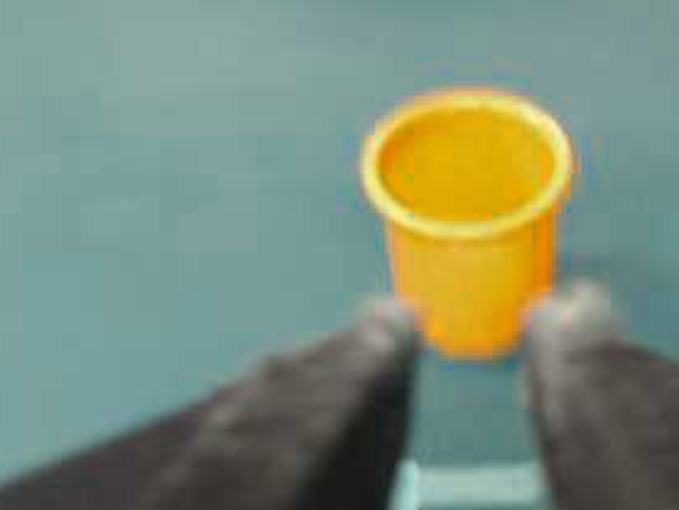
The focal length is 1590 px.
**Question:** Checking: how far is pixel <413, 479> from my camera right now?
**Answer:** 17.5 inches.

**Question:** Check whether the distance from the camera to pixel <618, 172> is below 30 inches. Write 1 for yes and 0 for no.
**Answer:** 1

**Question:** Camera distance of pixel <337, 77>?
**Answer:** 22.5 inches.

